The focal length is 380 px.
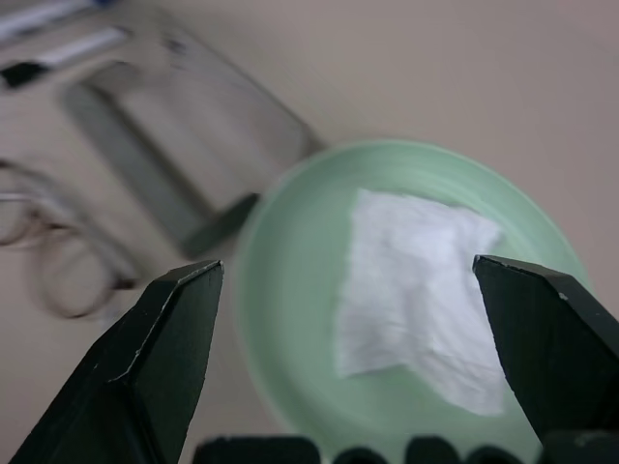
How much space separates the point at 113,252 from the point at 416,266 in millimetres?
165

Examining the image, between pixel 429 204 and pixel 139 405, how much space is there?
19.9 cm

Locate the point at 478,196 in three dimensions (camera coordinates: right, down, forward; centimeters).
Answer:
(10.6, -2.1, 23.0)

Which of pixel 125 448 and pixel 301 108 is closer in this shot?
pixel 125 448

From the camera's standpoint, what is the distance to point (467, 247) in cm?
21.5

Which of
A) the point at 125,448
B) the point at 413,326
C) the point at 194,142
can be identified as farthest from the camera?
the point at 194,142

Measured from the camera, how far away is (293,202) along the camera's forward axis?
0.229m

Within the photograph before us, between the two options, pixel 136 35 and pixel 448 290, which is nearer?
pixel 448 290

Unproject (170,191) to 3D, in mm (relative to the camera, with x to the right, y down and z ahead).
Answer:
(-80, -24, 231)

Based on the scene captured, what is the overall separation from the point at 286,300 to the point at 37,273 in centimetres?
13.4

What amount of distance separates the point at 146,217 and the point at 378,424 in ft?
0.546

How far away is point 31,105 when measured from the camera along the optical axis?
25.7 cm

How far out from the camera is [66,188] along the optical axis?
22.6cm

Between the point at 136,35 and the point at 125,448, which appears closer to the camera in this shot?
the point at 125,448

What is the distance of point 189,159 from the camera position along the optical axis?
0.799ft

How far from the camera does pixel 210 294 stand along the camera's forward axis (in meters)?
0.096

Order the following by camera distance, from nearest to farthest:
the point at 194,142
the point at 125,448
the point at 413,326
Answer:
the point at 125,448 → the point at 413,326 → the point at 194,142

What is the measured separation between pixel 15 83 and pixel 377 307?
0.940 feet

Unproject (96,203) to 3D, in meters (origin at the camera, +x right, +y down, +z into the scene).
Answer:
(-0.121, -0.017, 0.222)

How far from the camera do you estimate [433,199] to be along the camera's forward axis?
229 mm

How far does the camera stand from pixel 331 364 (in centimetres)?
19.4

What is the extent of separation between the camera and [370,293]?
0.677 feet

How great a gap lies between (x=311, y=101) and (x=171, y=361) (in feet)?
0.772
